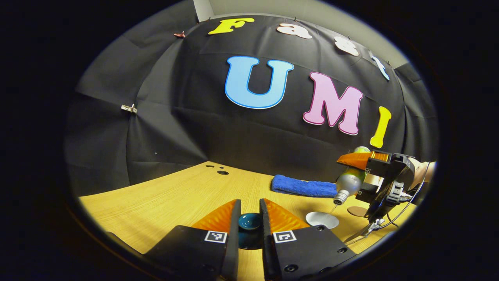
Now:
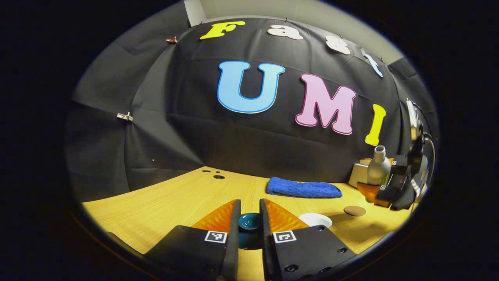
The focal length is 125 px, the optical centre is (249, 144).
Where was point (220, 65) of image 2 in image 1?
[229, 60]
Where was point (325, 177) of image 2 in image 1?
[330, 177]
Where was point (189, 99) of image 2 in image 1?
[195, 92]
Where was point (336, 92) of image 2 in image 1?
[344, 92]
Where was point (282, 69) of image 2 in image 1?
[291, 66]
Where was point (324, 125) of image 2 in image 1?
[331, 125]
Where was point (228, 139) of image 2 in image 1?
[233, 135]
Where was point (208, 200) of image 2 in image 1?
[212, 196]
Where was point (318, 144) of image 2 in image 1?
[324, 143]
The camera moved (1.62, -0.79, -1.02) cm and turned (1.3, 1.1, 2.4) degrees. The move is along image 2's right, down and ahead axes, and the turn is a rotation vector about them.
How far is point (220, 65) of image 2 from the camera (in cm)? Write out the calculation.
In image 1: (229, 60)
Lens distortion: too large to triangulate
Estimated depth ≈ 54.2 cm
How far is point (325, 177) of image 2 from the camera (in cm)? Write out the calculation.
In image 1: (330, 177)
Lens distortion: too large to triangulate
Estimated depth ≈ 61.8 cm
